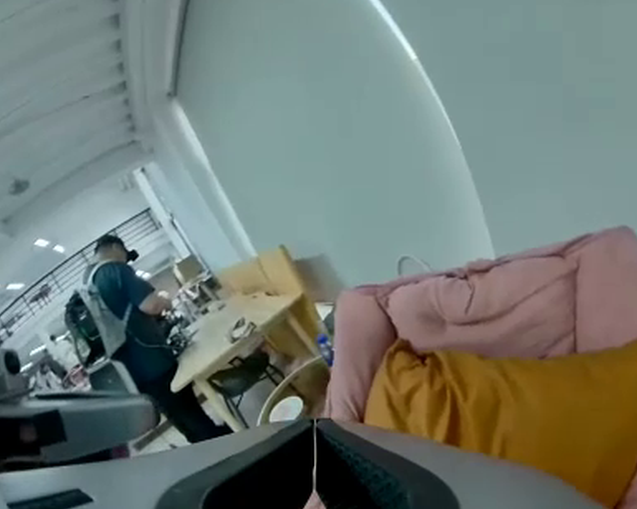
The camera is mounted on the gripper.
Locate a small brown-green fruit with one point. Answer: small brown-green fruit not found
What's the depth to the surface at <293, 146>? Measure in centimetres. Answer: 117.2cm
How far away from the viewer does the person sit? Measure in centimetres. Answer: 108.1cm
